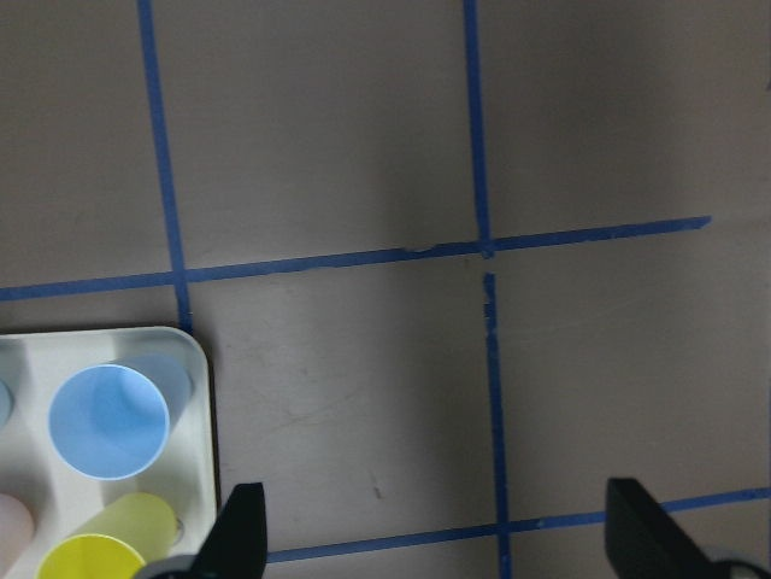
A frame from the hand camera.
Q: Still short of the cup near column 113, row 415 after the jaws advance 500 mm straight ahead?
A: No
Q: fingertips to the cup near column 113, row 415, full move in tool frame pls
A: Left 8.5 in, down 2.4 in, forward 9.5 in
